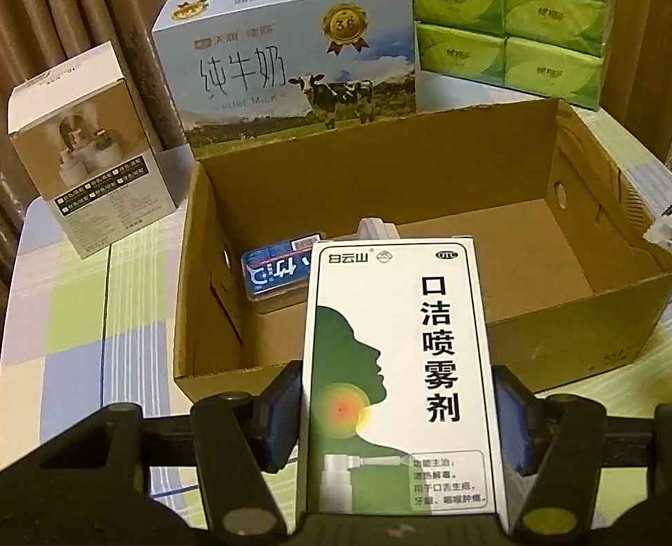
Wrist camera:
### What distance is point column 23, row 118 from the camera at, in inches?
Along the camera's viewing axis, point column 23, row 118 is 16.8 in out.

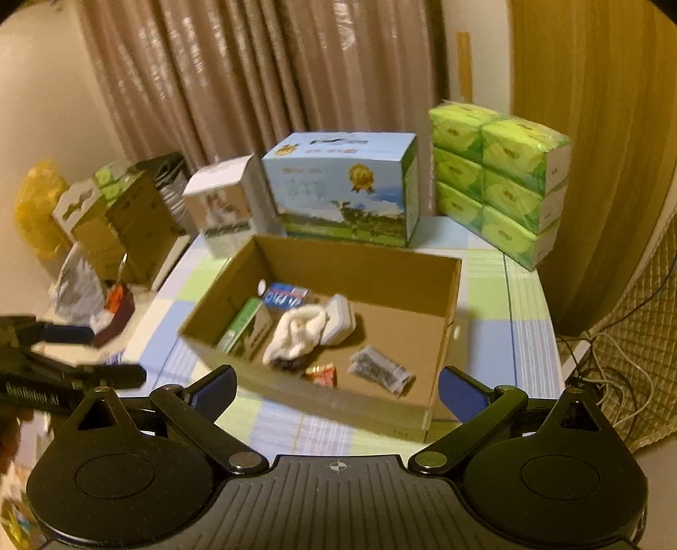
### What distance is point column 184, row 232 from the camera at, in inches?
Along the camera's viewing axis, point column 184, row 232 is 59.8 in out.

